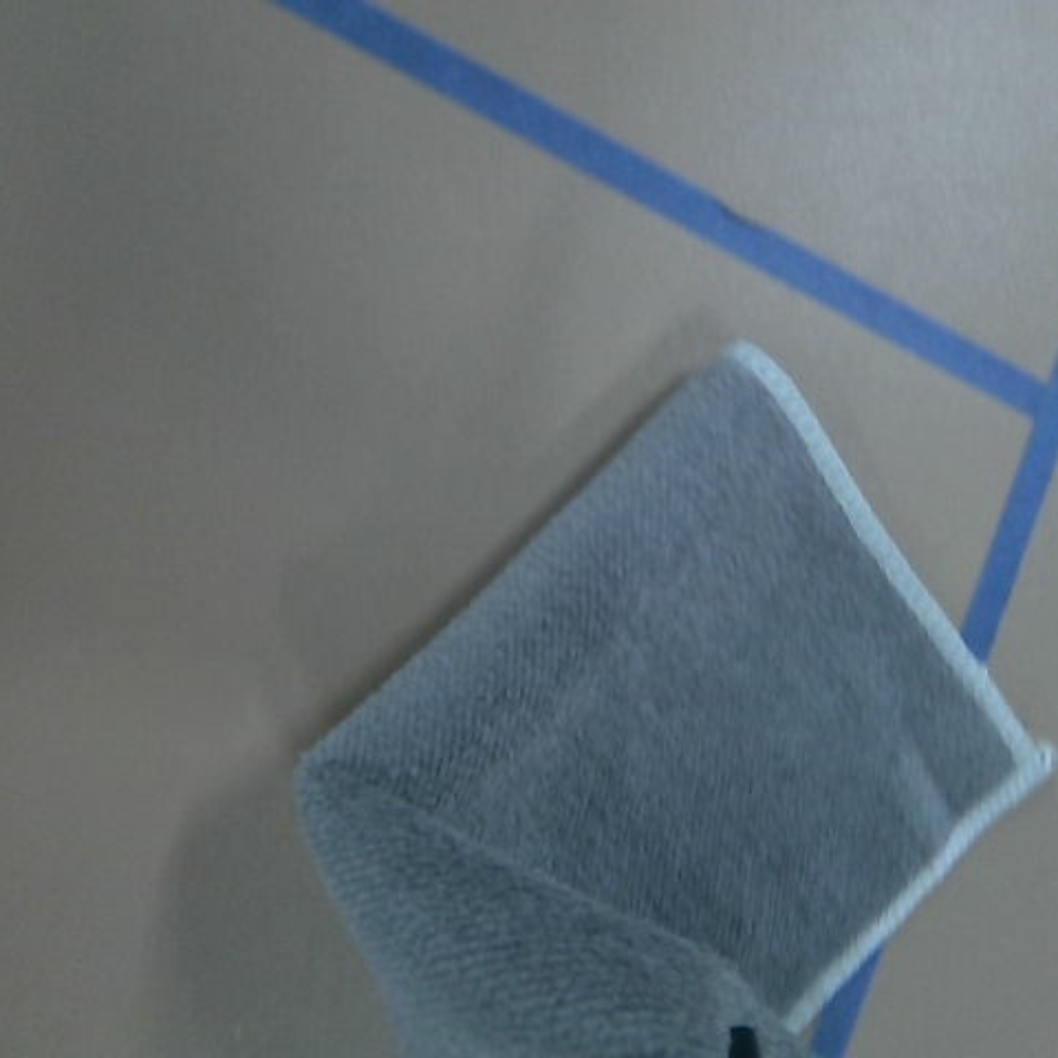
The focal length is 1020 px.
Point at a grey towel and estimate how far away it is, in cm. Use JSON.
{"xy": [679, 770], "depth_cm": 22.4}
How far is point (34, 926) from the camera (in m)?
0.195
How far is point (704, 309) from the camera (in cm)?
23.4
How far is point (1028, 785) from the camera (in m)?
0.253
